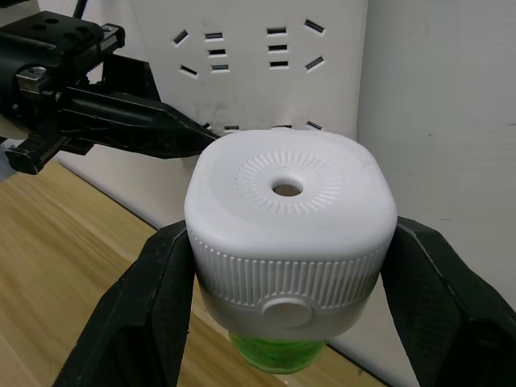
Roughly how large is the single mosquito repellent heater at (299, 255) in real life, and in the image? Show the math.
Actual size ≈ 7.5 cm
Endpoints: (271, 128), (320, 351)
Size in the image = √((320 - 271)² + (351 - 128)²) = 228 px
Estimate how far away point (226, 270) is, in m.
0.07
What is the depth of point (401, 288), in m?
0.08
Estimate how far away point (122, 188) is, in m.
0.42
